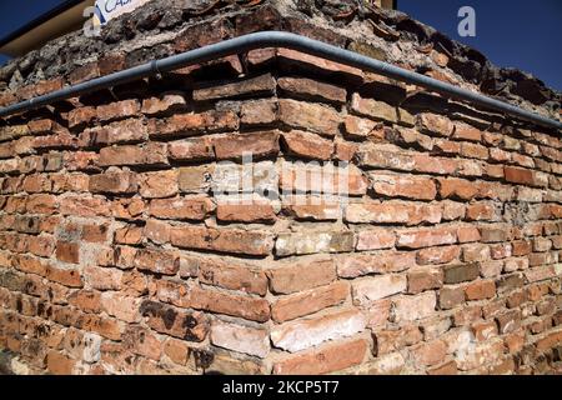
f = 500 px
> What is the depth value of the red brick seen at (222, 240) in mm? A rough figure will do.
1134 mm
